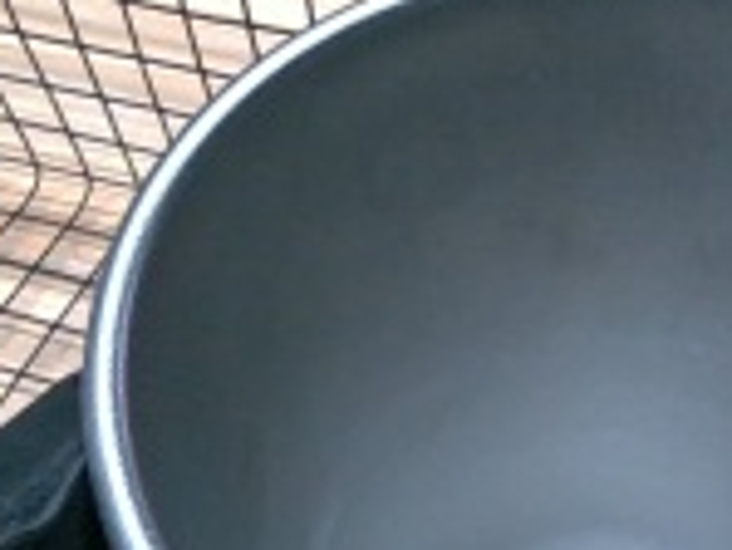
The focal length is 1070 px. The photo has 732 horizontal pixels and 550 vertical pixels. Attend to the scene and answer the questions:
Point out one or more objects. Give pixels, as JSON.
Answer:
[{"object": "shiny tapered stainless-steel cup", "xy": [675, 439]}]

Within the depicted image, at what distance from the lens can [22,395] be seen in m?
0.225

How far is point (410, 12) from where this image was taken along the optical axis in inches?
3.51

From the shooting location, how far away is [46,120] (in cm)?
28.2

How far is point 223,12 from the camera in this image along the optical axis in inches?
12.01

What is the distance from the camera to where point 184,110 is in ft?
0.912

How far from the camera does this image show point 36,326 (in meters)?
0.236
